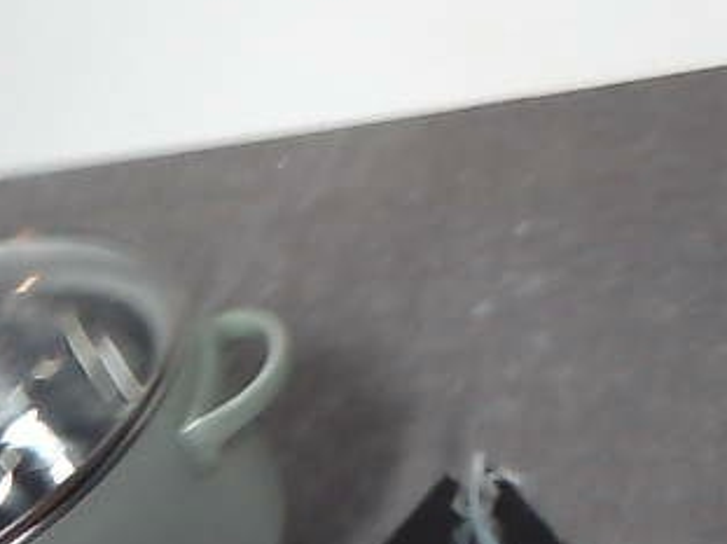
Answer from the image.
The camera is separated from the spot at pixel (604,250) by 24 inches.
The camera sees the spot at pixel (702,78) at a depth of 30 inches.
The range from the camera to the spot at pixel (667,239) is 24 inches.
Between the spot at pixel (667,533) and the spot at pixel (375,185), the distance is 15 inches.
The image puts the spot at pixel (78,166) at a depth of 36 inches.
Depth comparison of the spot at pixel (667,533) and the spot at pixel (375,185): the farther is the spot at pixel (375,185).
